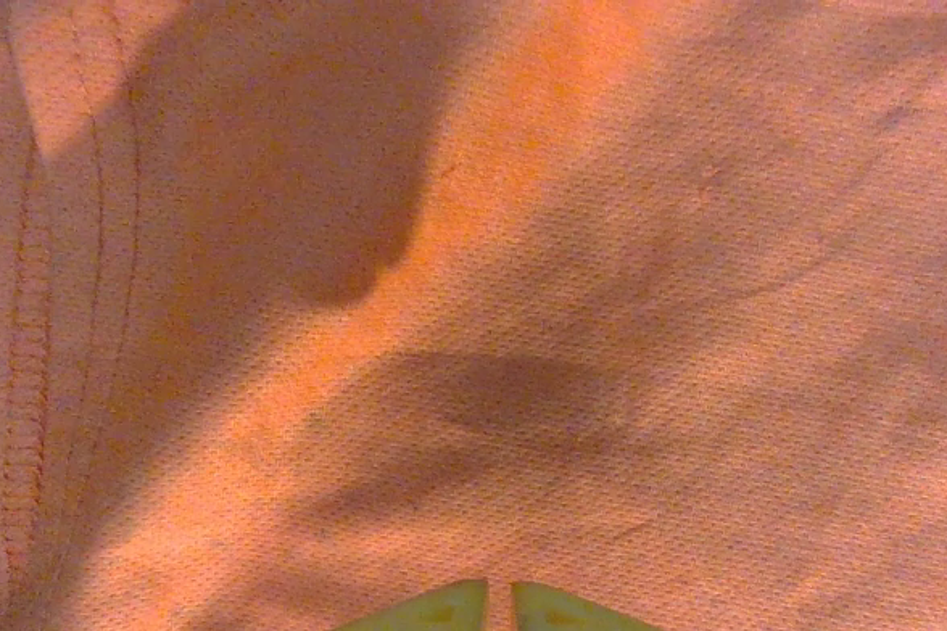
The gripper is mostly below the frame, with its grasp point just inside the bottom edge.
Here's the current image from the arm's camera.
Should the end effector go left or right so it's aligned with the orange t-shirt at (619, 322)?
Right.

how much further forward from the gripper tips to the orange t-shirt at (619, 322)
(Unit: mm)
~38 millimetres.

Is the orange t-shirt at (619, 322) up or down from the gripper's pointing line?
Up.

